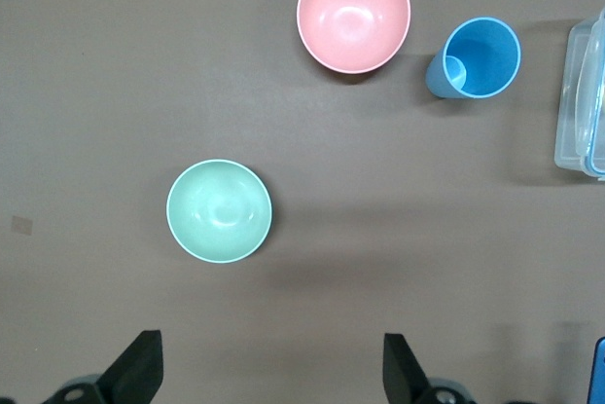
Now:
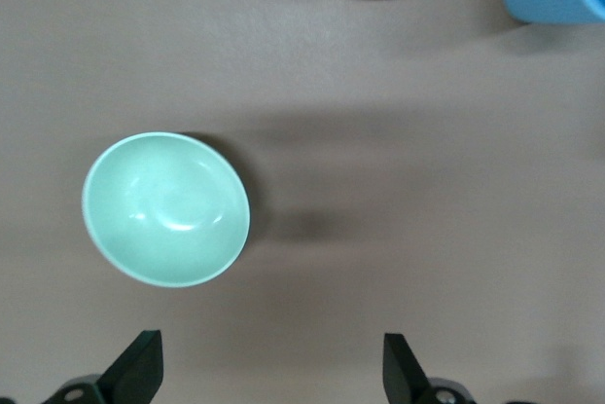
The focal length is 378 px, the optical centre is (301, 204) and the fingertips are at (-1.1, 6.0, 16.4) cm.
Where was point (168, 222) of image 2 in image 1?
[216, 220]
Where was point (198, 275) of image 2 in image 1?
[236, 254]
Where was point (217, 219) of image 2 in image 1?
[249, 218]
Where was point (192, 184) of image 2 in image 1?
[233, 196]
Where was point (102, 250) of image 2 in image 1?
[174, 237]
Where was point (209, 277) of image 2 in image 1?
[243, 256]
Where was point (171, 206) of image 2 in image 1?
[219, 210]
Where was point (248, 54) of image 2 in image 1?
[272, 116]
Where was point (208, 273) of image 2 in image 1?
[242, 253]
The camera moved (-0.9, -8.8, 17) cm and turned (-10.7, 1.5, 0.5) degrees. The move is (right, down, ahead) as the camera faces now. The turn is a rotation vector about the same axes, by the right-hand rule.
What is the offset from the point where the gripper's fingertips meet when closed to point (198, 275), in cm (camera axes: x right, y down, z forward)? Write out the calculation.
Same point in image 1: (236, 254)
Lens distortion: small
Without the rotation = (236, 254) rotated by (10.7, -1.5, -0.5) degrees = (226, 184)
Parallax in y = 184 - 275 = -91 px
Pixels from centre = 184 - 204 = -20 px
Depth = (focal length · move down - pixels from centre · move ahead) / parallax = (378 · (-8.8) - (-20) · 17) / (-91) = (-3326.4 - (-340)) / (-91) = -2986.4 / (-91) = 32.8 cm
Right of the camera = (x - centre x) · depth / focal length = (198 - 301) · 32.8 / 378 = -8.9 cm
Down from the camera = (y - centre y) · depth / focal length = (275 - 204) · 32.8 / 378 = 6.2 cm
Offset = (right, down, depth) - fingertips = (-8.9, 6.2, 32.8) - (-1.1, 6.0, 16.4) = (-7.8, 0.2, 16.4) cm
If I closed now, would that point be between the fingertips? no
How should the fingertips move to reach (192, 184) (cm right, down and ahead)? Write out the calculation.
Same point in image 1: (233, 196)
Lens distortion: small
Without the rotation = (233, 196) rotated by (10.7, -1.5, -0.5) degrees = (221, 125)
Parallax in y = 125 - 184 = -59 px
Pixels from centre = 125 - 204 = -79 px
Depth = (focal length · move down - pixels from centre · move ahead) / parallax = (378 · (-8.8) - (-79) · 17) / (-59) = (-3326.4 - (-1343)) / (-59) = -1983.4 / (-59) = 33.6 cm
Right of the camera = (x - centre x) · depth / focal length = (192 - 301) · 33.6 / 378 = -9.7 cm
Down from the camera = (y - centre y) · depth / focal length = (184 - 204) · 33.6 / 378 = -1.8 cm
Offset = (right, down, depth) - fingertips = (-9.7, -1.8, 33.6) - (-1.1, 6.0, 16.4) = (-8.6, -7.8, 17.2) cm
If I closed now, would that point be between the fingertips? no
